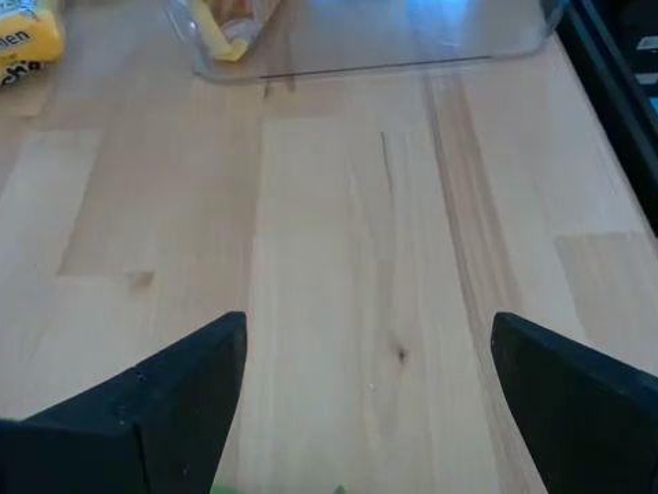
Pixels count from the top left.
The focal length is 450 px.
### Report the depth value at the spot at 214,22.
26.1 centimetres.

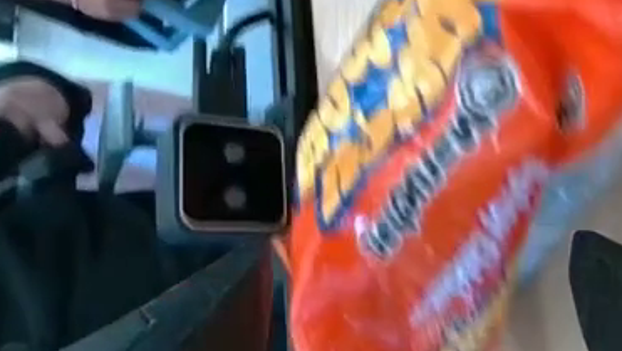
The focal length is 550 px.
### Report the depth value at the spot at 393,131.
10.6 centimetres.

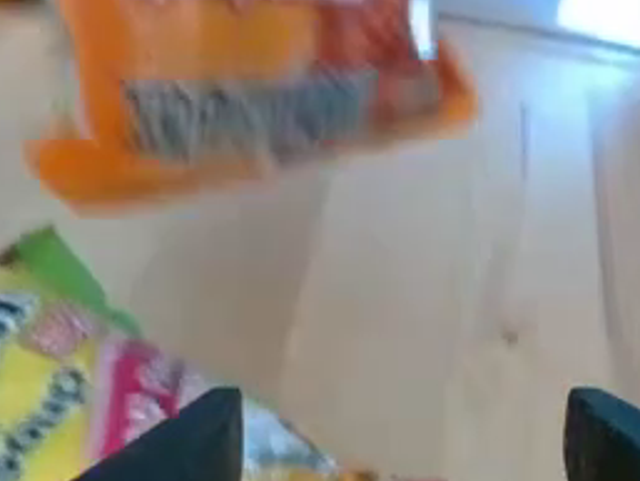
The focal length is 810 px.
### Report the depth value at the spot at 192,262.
24.7 centimetres.

